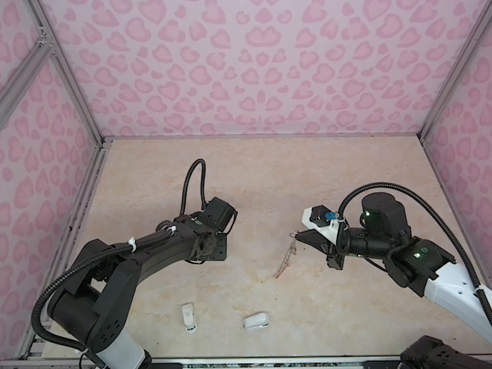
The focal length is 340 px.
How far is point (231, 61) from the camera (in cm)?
103.5
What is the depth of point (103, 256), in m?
0.506
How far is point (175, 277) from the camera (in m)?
0.903
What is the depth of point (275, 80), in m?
1.088
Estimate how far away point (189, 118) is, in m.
1.202
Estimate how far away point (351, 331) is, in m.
0.818
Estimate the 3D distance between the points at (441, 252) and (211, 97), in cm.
80.9
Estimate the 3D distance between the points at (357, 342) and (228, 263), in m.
0.369
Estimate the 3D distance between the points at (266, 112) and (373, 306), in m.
0.678
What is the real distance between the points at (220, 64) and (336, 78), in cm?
37.1
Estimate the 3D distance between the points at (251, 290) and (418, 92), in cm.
82.8
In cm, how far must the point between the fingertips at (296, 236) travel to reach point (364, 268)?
14.9
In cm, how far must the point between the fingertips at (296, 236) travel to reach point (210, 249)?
18.9
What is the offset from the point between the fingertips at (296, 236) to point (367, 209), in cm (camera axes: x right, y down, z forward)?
10.4, -7.8, -14.0
